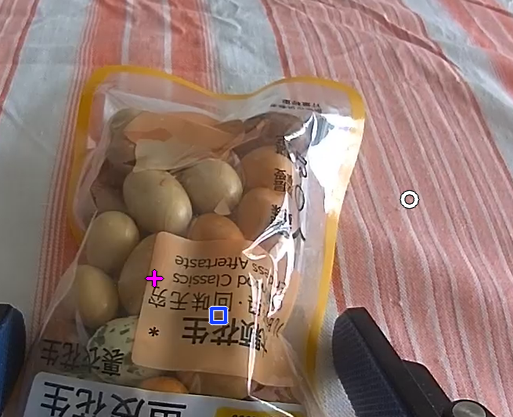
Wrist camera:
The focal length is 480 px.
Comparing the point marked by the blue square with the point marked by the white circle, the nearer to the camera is the point marked by the blue square.
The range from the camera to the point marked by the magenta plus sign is 97 mm.
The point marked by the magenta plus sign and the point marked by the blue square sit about 16 mm from each other.
